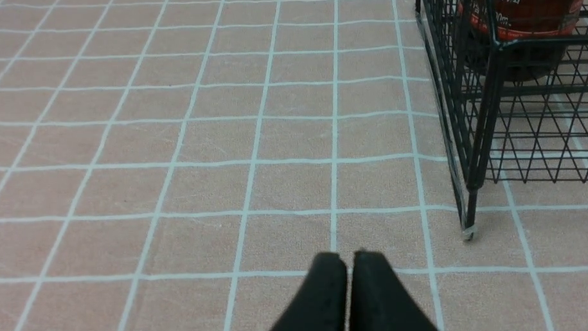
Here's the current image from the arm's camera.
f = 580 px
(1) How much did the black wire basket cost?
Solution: Can't tell from the photo.
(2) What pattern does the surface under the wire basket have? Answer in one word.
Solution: Grid
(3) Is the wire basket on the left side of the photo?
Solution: No, it's on the right.
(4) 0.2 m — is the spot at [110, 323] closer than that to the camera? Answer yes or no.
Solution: No.
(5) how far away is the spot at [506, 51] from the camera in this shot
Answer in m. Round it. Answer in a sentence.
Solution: In this image, the depth of the spot at [506, 51] is roughly 0.21 m.
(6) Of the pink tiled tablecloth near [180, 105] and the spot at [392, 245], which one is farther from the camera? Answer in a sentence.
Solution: For the spot at [392, 245] versus the pink tiled tablecloth near [180, 105], the deeper object is the pink tiled tablecloth near [180, 105].
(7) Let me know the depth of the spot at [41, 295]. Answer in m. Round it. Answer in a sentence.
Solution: Measured from the camera, the spot at [41, 295] is 0.29 m away.
